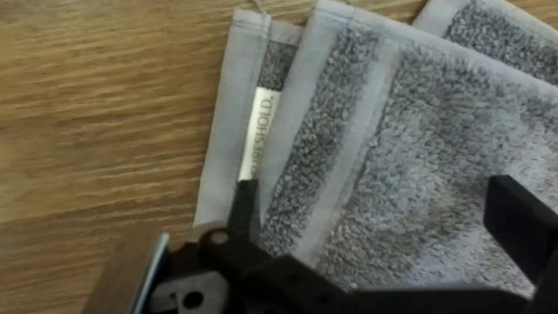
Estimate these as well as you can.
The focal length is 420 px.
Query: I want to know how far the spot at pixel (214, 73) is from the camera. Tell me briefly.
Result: From the viewpoint of this photo, the spot at pixel (214, 73) is 0.177 metres away.
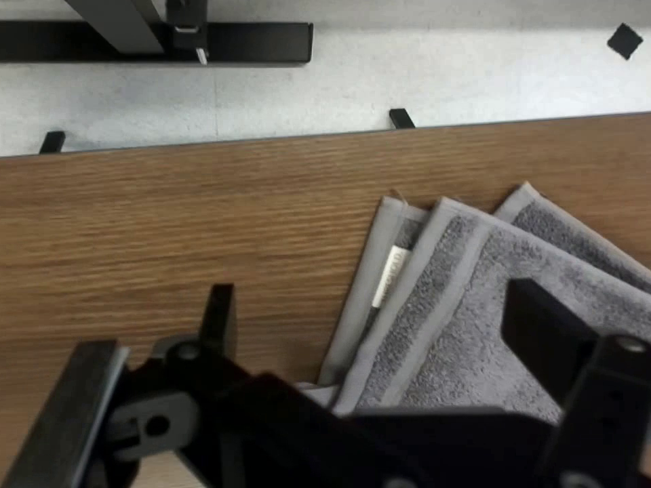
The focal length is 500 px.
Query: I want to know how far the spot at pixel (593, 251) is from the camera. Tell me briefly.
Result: From the viewpoint of this photo, the spot at pixel (593, 251) is 0.355 metres away.
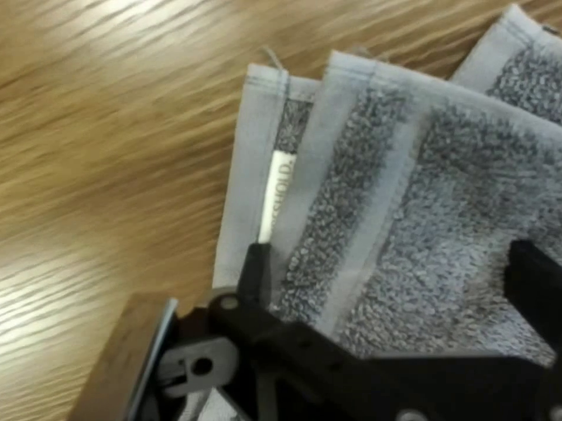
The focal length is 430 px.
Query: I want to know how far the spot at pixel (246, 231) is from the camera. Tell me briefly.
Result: From the viewpoint of this photo, the spot at pixel (246, 231) is 0.164 metres away.
